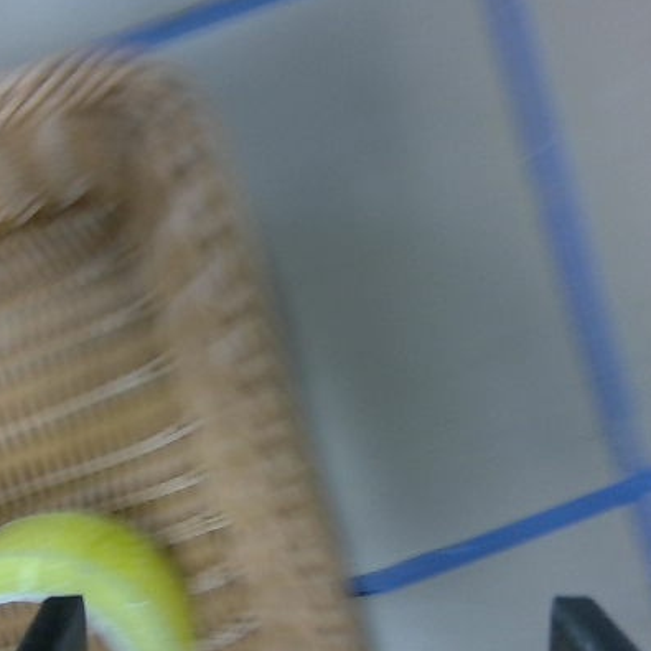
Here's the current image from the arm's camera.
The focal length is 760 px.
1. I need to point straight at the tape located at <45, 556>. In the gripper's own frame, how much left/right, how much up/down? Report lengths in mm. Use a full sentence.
To line the gripper up with the tape located at <45, 556> in its own frame, it should move 87 mm left and 32 mm down.
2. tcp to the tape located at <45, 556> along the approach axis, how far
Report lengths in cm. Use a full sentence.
Along the tool axis, the tape located at <45, 556> sits beyond the tool tip by 11.0 cm.
